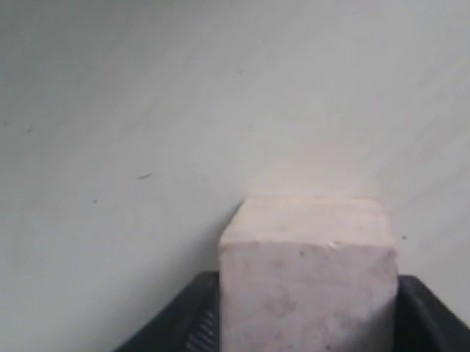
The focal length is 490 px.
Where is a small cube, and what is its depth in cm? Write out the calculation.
Position in the image: (310, 265)
Edge pixels: (222, 296), (393, 300)
Apparent span = √((393 - 222)² + (300 - 296)²) = 171 px
Real span ≈ 3.8 cm
Depth = focal length · real span / apparent span = 490 · 3.8 / 171 = 10.9 cm
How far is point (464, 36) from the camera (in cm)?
13.2
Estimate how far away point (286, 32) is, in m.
0.134
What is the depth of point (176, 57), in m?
0.138
